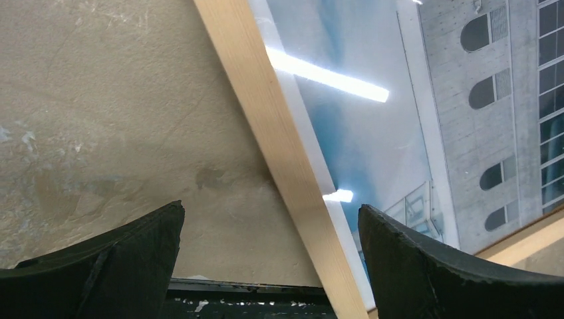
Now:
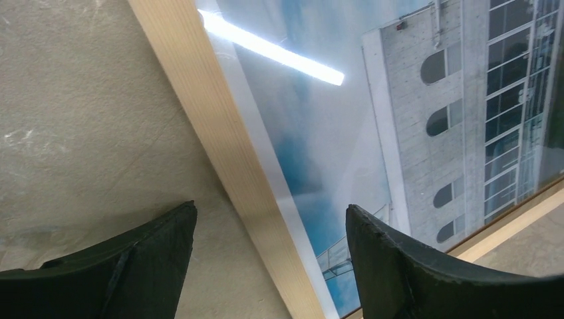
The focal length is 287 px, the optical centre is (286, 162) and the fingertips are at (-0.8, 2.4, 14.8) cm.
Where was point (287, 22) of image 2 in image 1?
out of view
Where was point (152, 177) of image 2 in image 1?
[197, 135]
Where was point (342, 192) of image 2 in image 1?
[378, 165]
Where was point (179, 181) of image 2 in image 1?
[220, 141]
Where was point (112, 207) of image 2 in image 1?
[163, 162]
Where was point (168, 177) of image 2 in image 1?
[210, 135]
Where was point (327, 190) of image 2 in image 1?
[363, 162]
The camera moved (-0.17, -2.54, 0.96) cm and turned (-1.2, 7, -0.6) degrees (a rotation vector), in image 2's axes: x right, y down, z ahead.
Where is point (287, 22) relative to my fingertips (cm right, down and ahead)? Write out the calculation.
In image 1: out of view, so can't triangulate
Depth: about 12.9 cm
Right of the camera = (x - centre x) * depth / focal length = (287 - 286) * 12.9 / 287 = 0.0 cm
Down from the camera = (y - centre y) * depth / focal length = (22 - 162) * 12.9 / 287 = -6.3 cm
From the fingertips = (right, down, depth) - fingertips = (0.0, -6.3, 12.9) - (-0.8, 2.4, 14.8) = (0.8, -8.7, -1.9) cm
Would closing now pinch that exact spot? no
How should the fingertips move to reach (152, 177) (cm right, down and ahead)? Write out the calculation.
In image 1: (197, 135)
Lens distortion: small
Without the rotation = (197, 135) rotated by (1.2, -7, 0.6) degrees = (157, 126)
Shift in y = 126 - 177 = -51 px
Pixels from centre = 126 - 162 = -36 px
Depth = (focal length * move down - pixels from centre * move ahead) / shift = (287 * (-2.54) - (-36) * 0.96) / (-51) = (-728.98 - (-34.56)) / (-51) = -694.42 / (-51) = 13.6 cm
Right of the camera = (x - centre x) * depth / focal length = (152 - 286) * 13.6 / 287 = -6.3 cm
Down from the camera = (y - centre y) * depth / focal length = (177 - 162) * 13.6 / 287 = 0.7 cm
From the fingertips = (right, down, depth) - fingertips = (-6.3, 0.7, 13.6) - (-0.8, 2.4, 14.8) = (-5.5, -1.7, -1.2) cm
Would closing now pinch that exact spot? no
